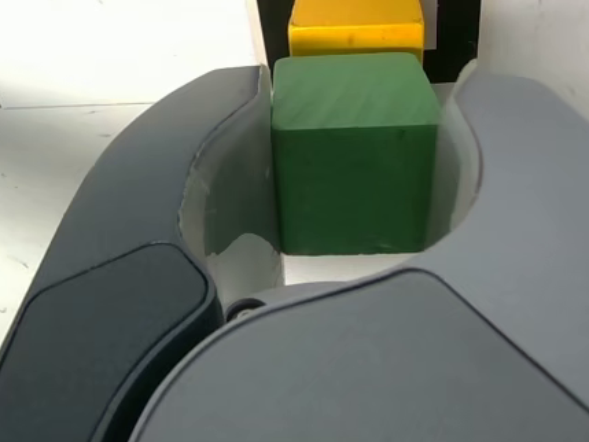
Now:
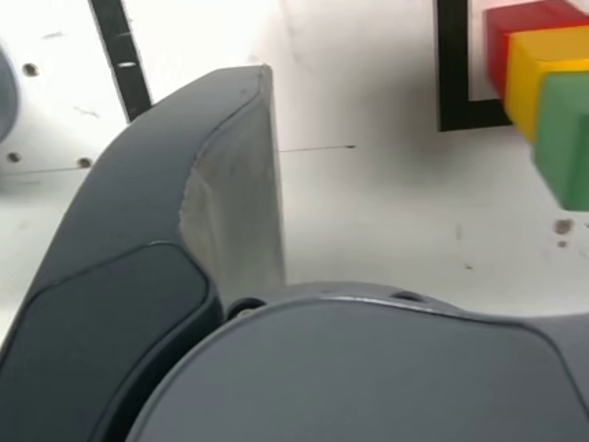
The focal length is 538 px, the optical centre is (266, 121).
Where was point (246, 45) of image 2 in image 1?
out of view
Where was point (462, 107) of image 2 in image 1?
hidden
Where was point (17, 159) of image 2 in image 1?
out of view
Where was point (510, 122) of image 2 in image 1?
hidden
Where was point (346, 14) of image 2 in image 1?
out of view
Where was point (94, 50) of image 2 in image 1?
out of view
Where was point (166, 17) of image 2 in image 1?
out of view
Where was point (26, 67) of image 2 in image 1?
out of view
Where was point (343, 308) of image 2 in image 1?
on the gripper
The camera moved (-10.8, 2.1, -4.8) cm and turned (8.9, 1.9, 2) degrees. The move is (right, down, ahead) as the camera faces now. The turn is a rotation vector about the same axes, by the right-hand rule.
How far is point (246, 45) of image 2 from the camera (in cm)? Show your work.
Match in image 1: out of view, so can't triangulate
Depth by eye ~ 30.8 cm
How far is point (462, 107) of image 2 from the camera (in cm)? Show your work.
Match in image 1: hidden, so can't triangulate
Depth by eye ~ 31.1 cm
